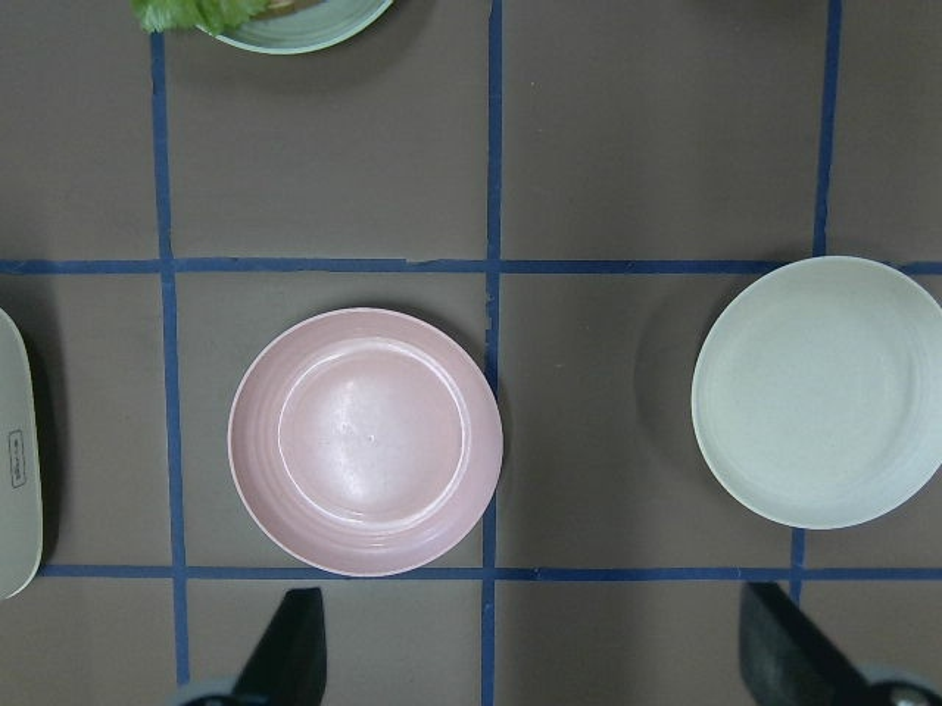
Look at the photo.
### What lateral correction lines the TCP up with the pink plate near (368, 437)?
Left: 9.7 cm.

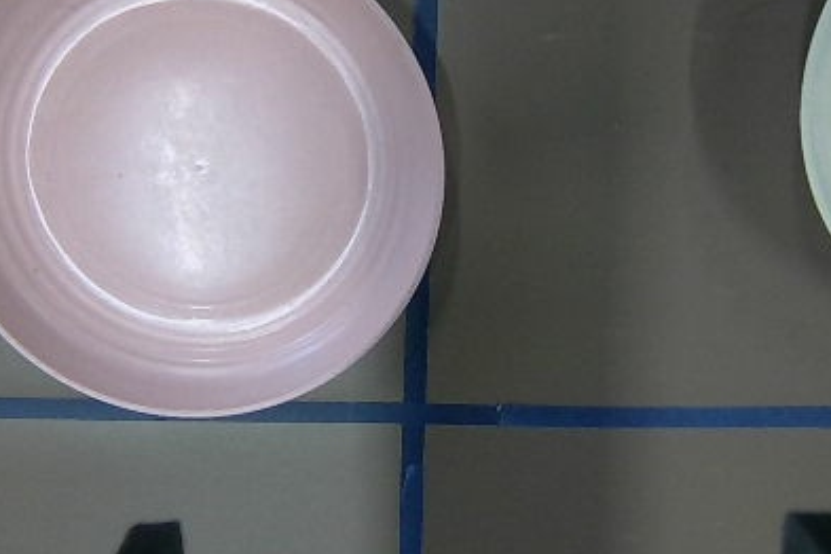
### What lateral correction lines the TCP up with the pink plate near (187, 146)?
Left: 10.4 cm.

